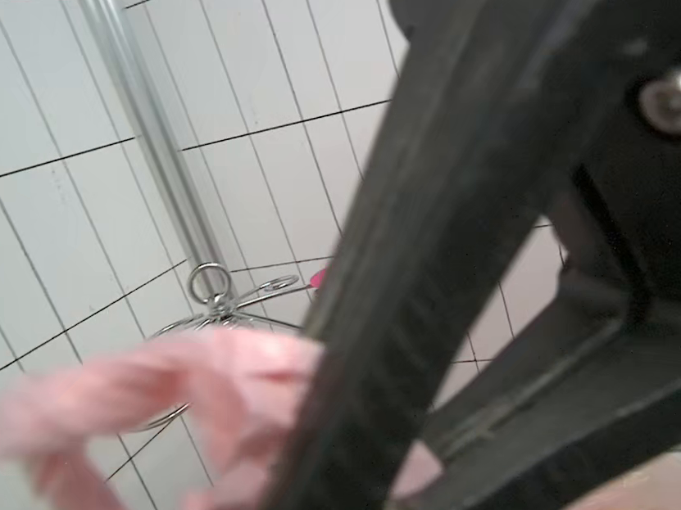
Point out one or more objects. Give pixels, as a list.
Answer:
- handle [173, 376]

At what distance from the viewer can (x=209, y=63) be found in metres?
0.725

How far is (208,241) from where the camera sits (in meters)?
0.823

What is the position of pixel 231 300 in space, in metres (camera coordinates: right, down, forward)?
(-0.141, 0.060, 0.847)

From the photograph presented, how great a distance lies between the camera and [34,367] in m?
0.653

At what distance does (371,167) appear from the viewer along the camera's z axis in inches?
2.59

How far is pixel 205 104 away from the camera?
75.1 cm

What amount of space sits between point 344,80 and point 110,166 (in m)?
0.299

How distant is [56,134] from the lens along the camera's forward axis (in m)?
0.694

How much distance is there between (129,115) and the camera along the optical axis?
30.11 inches

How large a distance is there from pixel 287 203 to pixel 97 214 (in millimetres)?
209

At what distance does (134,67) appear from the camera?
75.4 centimetres

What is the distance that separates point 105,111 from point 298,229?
25.6cm

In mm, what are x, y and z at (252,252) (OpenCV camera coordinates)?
(-107, -4, 806)
